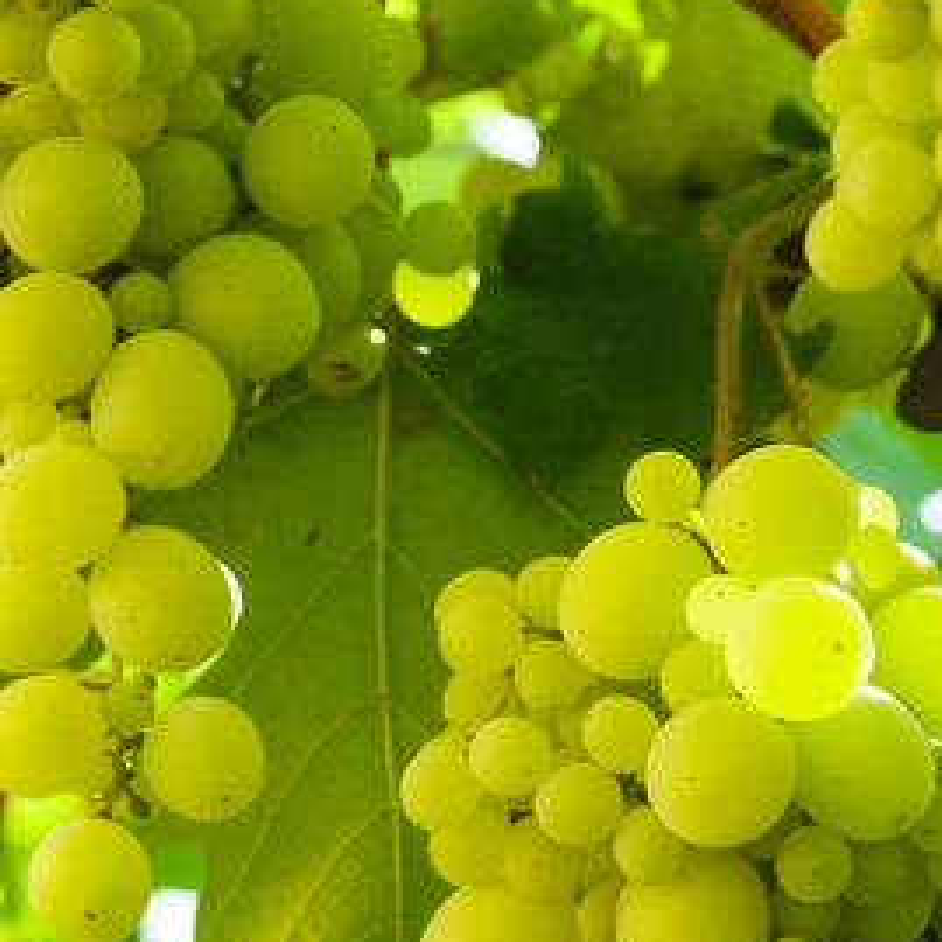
From where the picture was taken, the grape stem at <737, 309> is about 54cm away.
The green leaf at <351, 684> is at a depth of 60cm.
